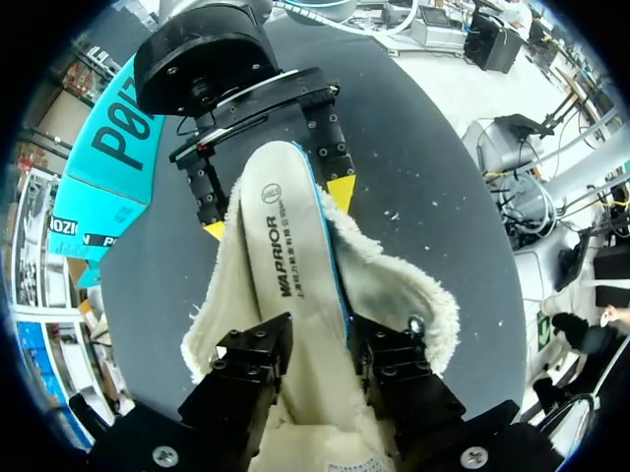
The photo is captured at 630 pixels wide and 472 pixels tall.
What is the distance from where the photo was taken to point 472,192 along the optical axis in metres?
0.146

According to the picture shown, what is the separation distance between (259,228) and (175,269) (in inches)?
5.89

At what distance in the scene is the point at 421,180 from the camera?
0.513ft

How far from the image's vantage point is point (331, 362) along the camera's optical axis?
0.111 meters

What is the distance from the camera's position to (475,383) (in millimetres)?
119

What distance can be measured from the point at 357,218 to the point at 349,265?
0.056 meters

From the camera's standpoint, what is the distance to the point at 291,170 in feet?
0.408

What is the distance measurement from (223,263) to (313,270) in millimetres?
54

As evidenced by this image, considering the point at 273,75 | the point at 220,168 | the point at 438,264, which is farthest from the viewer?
the point at 220,168

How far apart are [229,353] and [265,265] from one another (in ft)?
0.211

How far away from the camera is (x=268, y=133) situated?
191 millimetres

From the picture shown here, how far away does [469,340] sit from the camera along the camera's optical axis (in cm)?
13.0

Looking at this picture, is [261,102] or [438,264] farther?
[438,264]

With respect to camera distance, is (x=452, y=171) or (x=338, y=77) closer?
(x=452, y=171)

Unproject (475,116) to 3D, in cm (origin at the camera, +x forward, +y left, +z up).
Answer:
(87.4, -97.3, 81.7)

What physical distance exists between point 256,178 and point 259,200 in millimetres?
15

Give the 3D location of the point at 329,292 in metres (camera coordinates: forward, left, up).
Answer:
(0.117, -0.003, -0.028)

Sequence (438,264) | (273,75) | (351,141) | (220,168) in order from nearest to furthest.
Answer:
(273,75) → (438,264) → (351,141) → (220,168)

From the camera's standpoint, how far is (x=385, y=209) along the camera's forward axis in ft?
0.521

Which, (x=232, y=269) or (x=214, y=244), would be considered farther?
(x=214, y=244)

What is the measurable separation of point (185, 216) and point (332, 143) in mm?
184

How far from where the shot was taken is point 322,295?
0.117 meters

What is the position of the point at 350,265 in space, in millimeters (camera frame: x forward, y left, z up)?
(116, -15, -12)
